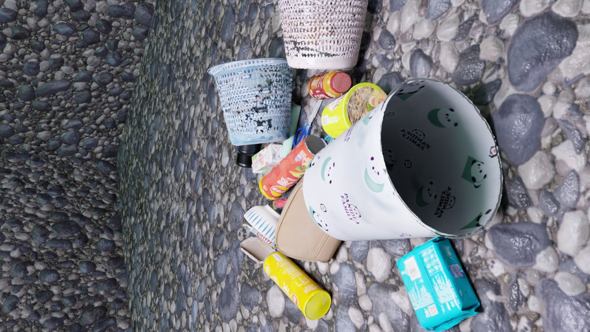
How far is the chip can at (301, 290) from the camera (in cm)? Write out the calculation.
Edges: (270, 253), (325, 314)
Actual size parallel to the image plane ≈ 19.5 cm
Size in pixels = sqrt((325 - 270)^2 + (314 - 253)^2) = 82 px
Focal length ≈ 420 px
Depth = focal length * actual size / size in pixels = 420 * 19.5 / 82 = 99.9 cm
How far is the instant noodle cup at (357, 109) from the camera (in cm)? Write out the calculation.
Edges: (322, 128), (378, 85)
Actual size parallel to the image plane ≈ 14.1 cm
Size in pixels = sqrt((378 - 322)^2 + (128 - 85)^2) = 71 px
Depth = focal length * actual size / size in pixels = 420 * 14.1 / 71 = 83.4 cm
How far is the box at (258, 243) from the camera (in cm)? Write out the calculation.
Edges: (242, 224), (275, 251)
Actual size parallel to the image plane ≈ 11.8 cm
Size in pixels = sqrt((275 - 242)^2 + (251 - 224)^2) = 43 px
Depth = focal length * actual size / size in pixels = 420 * 11.8 / 43 = 115.3 cm
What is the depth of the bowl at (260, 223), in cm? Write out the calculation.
Edges: (268, 205), (268, 243)
Actual size parallel to the image plane ≈ 10.1 cm
Size in pixels = 243 - 205 = 38 px
Depth = focal length * actual size / size in pixels = 420 * 10.1 / 38 = 111.6 cm
